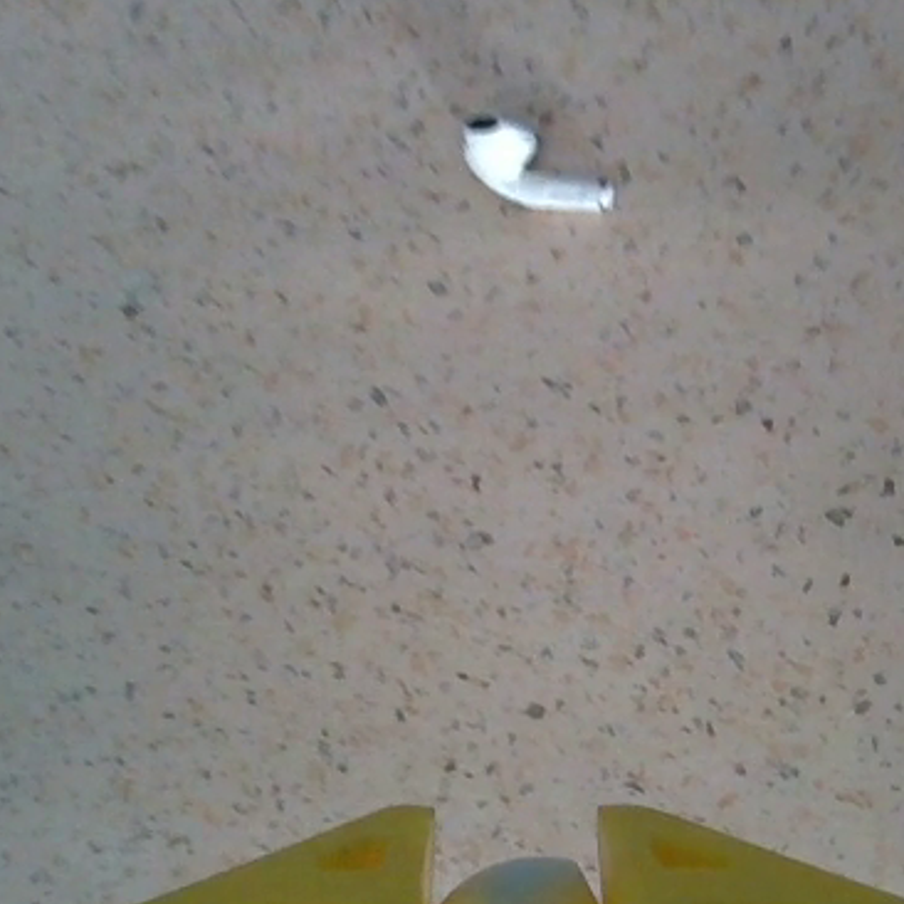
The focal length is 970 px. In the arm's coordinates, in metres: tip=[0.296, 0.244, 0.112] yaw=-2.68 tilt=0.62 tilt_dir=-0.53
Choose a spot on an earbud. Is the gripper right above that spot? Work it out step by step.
Earbud: pixel (502, 146)
Spot straight below the gripper: (517, 855)
Gap right in the image ≈ -0.034 m
Gap up in the image ≈ 0.107 m
Image right, in the arm's axes = (cos(yaw), sin(yaw)) = (cos(-2.68), sin(-2.68)) = (-0.895, -0.445)
Image up, in the arm's axes = (-sin(yaw), cos(yaw)) = (0.445, -0.895)
Move = gap right × image right + gap up × image up = -0.034 × (-0.895, -0.445) + 0.107 × (0.445, -0.895) = (0.078, -0.081) m
Goal = tip + move = (0.296, 0.244) + (0.078, -0.081) = (0.374, 0.163) m
Length of the move = √(0.078² + (-0.081)²) = 0.112 m
Lined up (within 0.02 m)? 0.112 ≥ 0.02, so no
